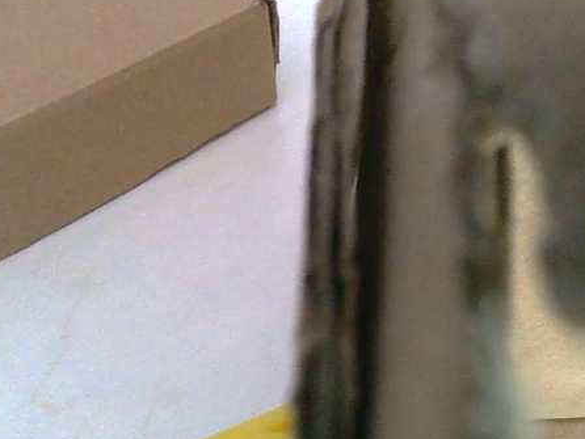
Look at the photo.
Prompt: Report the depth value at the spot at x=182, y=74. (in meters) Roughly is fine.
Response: Maybe 0.19 meters.

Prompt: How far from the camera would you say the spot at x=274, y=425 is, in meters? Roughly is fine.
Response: Roughly 0.08 meters from the viewpoint.

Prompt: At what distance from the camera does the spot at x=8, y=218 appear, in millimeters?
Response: It's roughly 186 millimeters from the lens.

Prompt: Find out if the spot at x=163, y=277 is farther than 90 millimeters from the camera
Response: Yes.

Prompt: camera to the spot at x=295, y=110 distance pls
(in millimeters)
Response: Roughly 237 millimeters.

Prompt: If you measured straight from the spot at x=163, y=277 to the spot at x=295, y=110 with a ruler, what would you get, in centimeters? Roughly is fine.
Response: Looks like 10 centimeters.

